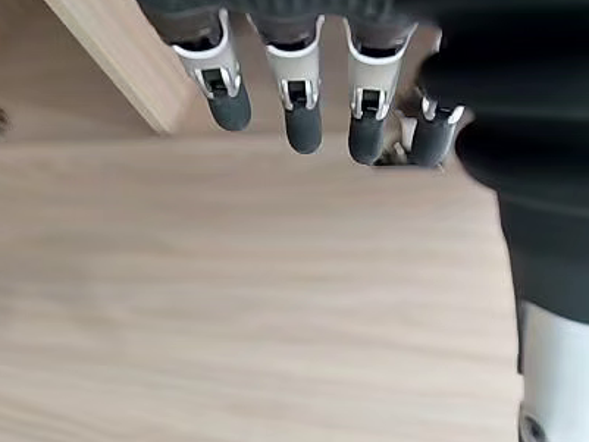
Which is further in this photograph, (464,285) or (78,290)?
(78,290)

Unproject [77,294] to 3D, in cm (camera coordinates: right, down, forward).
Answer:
(-21.7, 7.6, 47.9)

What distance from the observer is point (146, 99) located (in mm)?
492

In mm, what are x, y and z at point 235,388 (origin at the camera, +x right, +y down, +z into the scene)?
(-49, 140, 375)

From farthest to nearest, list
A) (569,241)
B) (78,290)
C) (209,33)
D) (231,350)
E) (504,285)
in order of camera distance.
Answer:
(78,290)
(231,350)
(504,285)
(209,33)
(569,241)

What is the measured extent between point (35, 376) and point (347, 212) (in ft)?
1.116

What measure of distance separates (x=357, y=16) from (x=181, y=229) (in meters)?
0.409

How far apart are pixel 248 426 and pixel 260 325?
3.26 inches

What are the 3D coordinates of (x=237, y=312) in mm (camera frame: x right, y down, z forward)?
(-50, 81, 404)

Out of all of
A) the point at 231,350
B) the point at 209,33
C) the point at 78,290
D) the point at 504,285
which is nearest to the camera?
the point at 209,33

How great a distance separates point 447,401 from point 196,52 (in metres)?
0.279

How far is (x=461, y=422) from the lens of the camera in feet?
0.987

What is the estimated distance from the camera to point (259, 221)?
436 mm

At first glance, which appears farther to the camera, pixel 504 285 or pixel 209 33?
pixel 504 285

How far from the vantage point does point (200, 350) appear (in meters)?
0.402

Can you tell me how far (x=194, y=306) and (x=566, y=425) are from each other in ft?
1.241

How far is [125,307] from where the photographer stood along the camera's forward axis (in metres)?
0.450

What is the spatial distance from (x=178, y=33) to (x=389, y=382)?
0.925ft

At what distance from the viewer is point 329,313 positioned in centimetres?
37.2

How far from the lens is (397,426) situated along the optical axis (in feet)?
1.035

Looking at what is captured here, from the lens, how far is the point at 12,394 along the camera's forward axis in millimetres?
457

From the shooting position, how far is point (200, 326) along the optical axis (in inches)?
16.21

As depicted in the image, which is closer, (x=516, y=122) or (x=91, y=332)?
(x=516, y=122)
